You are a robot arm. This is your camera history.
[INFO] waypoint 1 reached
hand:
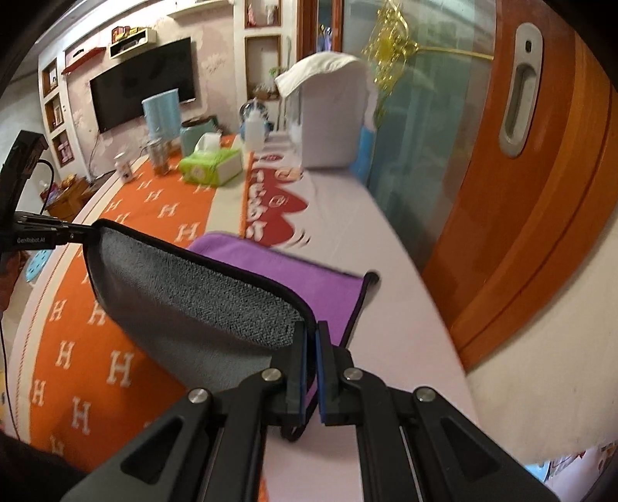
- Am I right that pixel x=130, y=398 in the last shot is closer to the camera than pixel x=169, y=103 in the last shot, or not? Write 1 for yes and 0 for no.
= 1
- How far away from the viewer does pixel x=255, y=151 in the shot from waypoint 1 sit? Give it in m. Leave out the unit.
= 0.652
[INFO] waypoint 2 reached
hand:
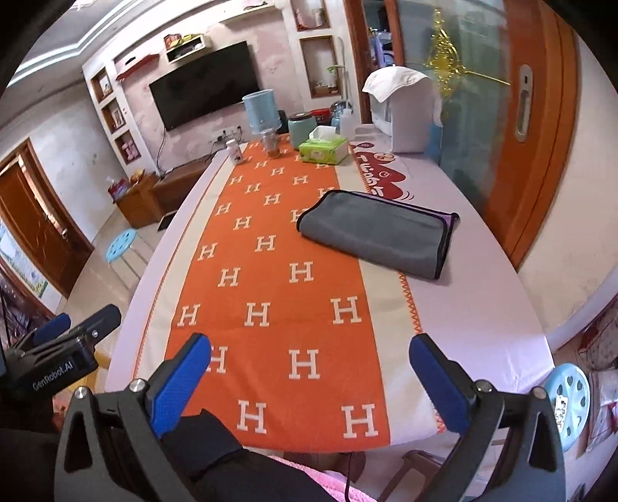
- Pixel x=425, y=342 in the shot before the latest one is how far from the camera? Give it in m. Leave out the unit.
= 0.258
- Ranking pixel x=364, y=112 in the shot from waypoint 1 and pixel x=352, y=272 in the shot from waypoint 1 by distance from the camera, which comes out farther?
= pixel x=364, y=112 in the shot from waypoint 1
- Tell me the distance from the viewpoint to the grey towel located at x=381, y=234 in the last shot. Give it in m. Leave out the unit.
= 0.447
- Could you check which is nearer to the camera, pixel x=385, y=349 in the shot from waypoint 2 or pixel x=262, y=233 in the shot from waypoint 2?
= pixel x=385, y=349 in the shot from waypoint 2
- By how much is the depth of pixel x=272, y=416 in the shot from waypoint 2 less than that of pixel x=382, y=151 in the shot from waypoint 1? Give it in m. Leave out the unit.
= 0.204
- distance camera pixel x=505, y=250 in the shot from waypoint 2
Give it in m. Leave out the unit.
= 0.381
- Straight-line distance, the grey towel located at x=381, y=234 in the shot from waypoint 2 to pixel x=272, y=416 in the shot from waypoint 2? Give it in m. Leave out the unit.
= 0.371
